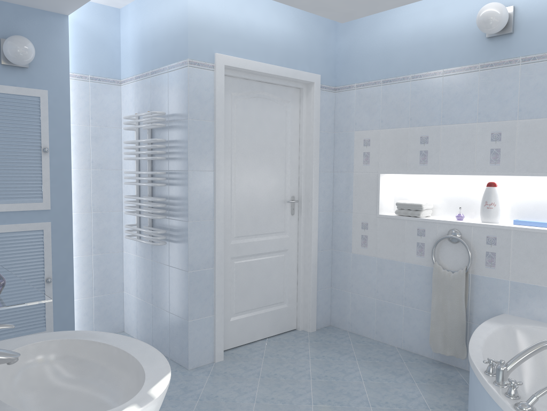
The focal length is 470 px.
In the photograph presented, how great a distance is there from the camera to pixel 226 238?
11.4ft

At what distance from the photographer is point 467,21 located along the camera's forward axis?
3127mm

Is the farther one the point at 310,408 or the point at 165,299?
the point at 165,299

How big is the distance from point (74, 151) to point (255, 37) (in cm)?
159

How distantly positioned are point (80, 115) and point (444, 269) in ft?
9.51

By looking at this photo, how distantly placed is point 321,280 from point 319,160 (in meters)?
1.02

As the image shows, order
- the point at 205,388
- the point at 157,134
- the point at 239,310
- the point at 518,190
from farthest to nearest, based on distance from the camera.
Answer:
the point at 239,310 > the point at 157,134 > the point at 518,190 > the point at 205,388

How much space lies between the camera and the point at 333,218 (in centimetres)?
407

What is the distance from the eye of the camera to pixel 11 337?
10.4ft

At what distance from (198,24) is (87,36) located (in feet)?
3.47

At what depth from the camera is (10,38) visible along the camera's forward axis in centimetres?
292

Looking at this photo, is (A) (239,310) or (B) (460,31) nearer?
(B) (460,31)

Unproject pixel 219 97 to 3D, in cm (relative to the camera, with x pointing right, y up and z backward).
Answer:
(-37, 73, -319)

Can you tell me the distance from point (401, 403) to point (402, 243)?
1203 mm

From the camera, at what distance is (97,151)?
3.68 metres

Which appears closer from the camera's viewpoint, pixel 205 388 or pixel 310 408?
pixel 310 408

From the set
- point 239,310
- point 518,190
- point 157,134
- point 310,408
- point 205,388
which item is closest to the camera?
point 310,408

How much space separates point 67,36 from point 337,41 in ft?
6.83

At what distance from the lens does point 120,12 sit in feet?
12.3

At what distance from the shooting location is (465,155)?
3.17m

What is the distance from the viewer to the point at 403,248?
3.56 m

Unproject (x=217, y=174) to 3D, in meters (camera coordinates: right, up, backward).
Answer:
(-0.38, 0.21, -3.22)

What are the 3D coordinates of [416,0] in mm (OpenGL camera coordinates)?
(886, 1266, -2936)
